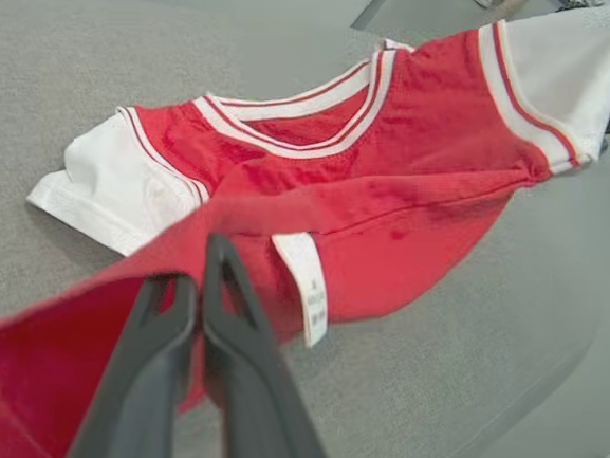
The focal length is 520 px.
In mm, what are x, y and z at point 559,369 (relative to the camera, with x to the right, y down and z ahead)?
(242, 137, 574)

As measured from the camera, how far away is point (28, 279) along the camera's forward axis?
0.249 m

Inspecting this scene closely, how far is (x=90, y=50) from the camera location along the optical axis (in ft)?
1.248

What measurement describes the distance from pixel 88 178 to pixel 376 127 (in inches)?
7.85

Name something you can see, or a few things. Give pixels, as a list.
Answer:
- red cloth (376, 209)

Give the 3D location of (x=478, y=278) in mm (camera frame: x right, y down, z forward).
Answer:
(158, 47, 542)

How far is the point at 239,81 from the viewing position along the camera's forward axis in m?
0.478

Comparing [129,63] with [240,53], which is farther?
[240,53]

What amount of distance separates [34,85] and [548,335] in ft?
1.717

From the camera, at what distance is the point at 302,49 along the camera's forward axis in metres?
0.594

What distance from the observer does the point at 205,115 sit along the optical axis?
37.8cm

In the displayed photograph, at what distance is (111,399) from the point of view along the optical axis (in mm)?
64

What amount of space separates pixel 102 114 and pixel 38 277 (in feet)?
0.465

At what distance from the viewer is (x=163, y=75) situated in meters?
0.415

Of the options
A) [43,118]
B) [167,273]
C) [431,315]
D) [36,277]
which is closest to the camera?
[167,273]

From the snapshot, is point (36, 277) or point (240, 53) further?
point (240, 53)

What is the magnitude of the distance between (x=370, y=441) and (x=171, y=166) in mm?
222

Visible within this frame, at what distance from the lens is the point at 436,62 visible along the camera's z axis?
0.377m
